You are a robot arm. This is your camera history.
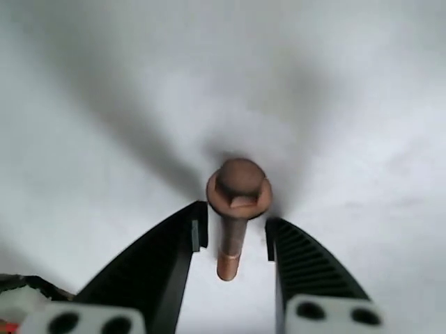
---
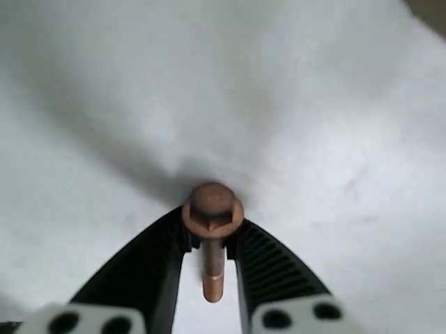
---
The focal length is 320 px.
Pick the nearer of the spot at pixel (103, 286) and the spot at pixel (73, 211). The spot at pixel (103, 286)
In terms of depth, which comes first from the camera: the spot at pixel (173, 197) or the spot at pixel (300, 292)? The spot at pixel (300, 292)
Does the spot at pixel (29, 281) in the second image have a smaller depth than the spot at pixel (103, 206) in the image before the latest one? Nope
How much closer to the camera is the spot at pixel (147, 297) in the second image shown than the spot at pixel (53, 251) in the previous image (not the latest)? 12.8 cm
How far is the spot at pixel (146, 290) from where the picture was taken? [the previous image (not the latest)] Roughly 8.6 cm
